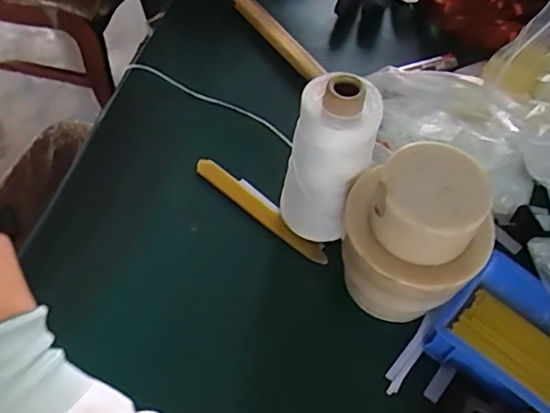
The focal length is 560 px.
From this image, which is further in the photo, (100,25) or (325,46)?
(100,25)

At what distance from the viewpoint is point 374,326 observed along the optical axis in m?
0.497

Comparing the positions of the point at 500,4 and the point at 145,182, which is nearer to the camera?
the point at 145,182

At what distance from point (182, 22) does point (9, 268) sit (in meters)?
0.528

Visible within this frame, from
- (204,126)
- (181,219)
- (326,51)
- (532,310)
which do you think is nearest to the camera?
(532,310)

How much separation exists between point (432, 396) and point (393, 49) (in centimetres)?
46.0

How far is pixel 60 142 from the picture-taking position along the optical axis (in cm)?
99.9

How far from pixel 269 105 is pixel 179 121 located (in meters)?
0.102

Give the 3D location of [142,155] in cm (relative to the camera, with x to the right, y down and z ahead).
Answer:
(-13.9, -5.3, 58.2)

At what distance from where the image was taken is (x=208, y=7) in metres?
0.738

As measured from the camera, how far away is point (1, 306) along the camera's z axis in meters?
0.278

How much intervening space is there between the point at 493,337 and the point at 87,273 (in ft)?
1.221

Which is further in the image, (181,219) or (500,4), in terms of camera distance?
(500,4)

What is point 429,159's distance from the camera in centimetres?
40.5

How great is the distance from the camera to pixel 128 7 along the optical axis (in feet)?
4.921

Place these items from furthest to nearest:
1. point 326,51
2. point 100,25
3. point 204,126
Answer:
1. point 100,25
2. point 326,51
3. point 204,126

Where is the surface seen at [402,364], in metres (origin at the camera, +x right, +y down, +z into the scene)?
(0.109, 0.135, 0.475)

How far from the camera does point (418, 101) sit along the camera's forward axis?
59.1 cm

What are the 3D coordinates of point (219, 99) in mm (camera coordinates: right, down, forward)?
(-63, -121, 633)

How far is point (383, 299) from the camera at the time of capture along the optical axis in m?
0.450

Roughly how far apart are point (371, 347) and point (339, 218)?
117 mm

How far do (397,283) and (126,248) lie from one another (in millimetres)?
269

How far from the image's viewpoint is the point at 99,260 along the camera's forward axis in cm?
53.3
